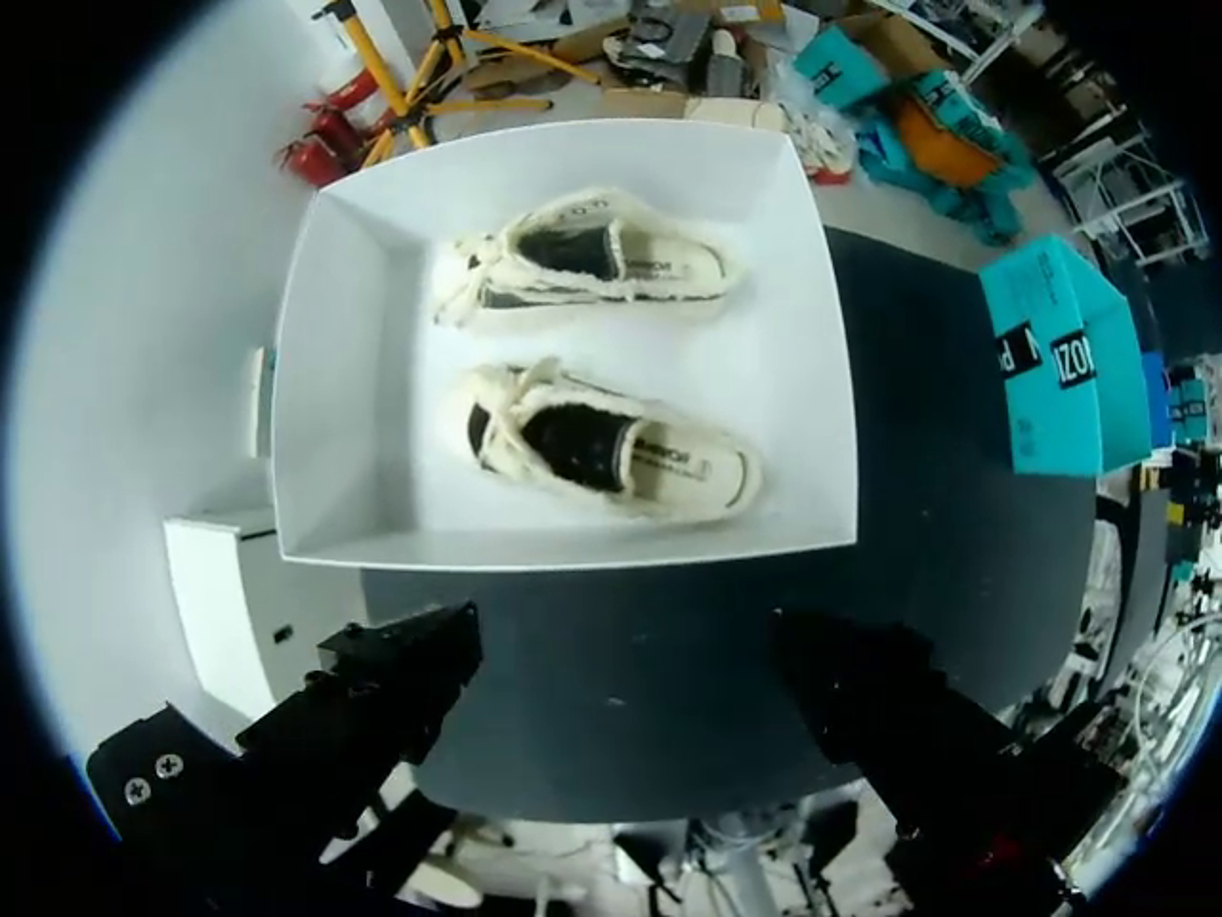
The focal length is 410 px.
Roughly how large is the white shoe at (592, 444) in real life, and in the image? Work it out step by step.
Real span ~ 24.2 cm
Opposite edges: (456, 388), (743, 508)
Apparent span = sqrt((743 - 456)**2 + (508 - 388)**2) = 311 px
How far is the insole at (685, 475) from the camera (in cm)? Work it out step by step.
Real span ~ 5.9 cm
Opposite edges: (678, 506), (696, 433)
Apparent span = sqrt((696 - 678)**2 + (506 - 433)**2) = 75 px
Distance = focal length * real span / apparent span = 410 * 5.9 / 75 = 32.3 cm
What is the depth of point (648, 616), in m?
0.346
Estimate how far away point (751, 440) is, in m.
0.344
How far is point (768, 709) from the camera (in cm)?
34.8
